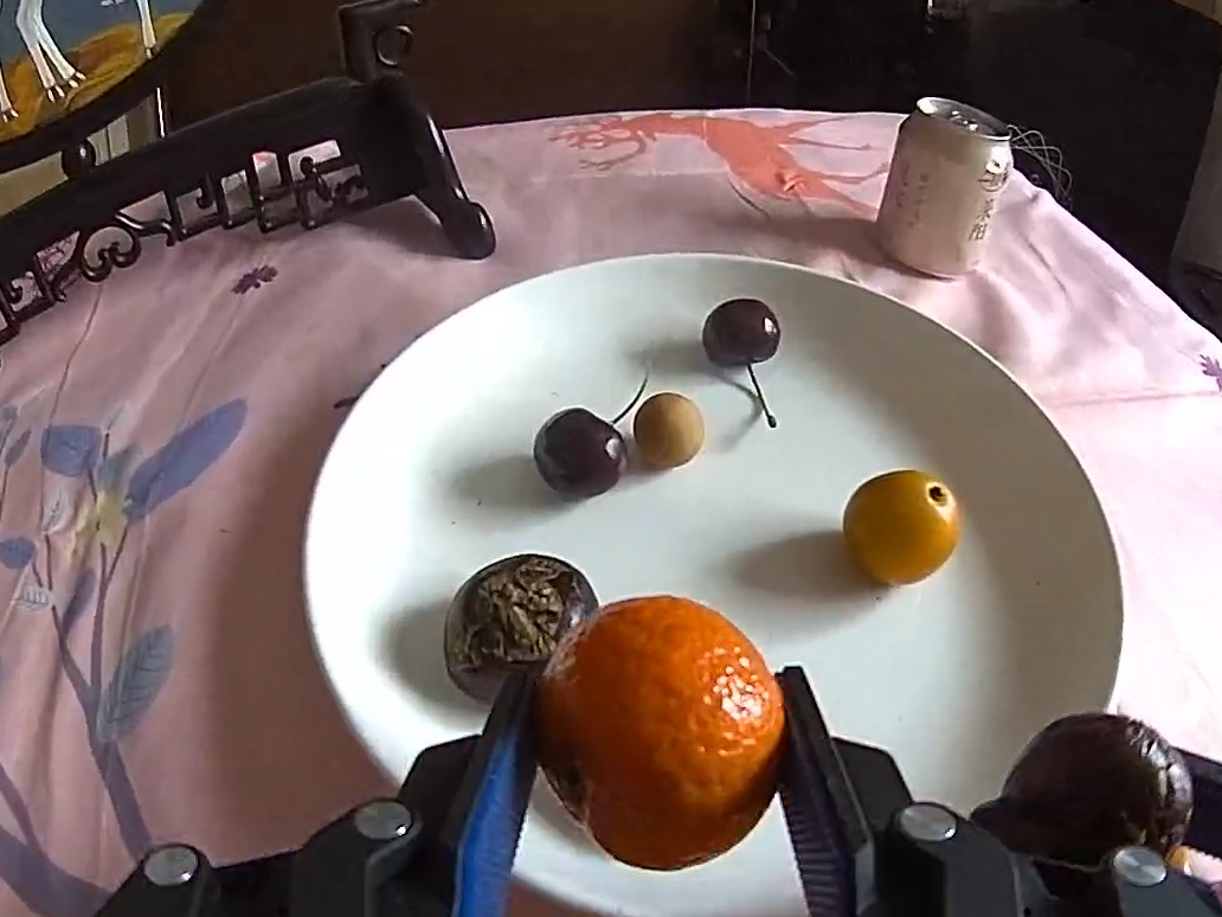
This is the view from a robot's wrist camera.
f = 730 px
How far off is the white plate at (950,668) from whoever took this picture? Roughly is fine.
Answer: 0.21 m
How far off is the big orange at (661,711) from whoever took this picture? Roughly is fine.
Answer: 0.10 m
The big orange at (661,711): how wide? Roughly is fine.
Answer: 0.04 m
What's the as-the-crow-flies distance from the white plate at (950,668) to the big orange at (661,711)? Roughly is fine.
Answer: 0.15 m
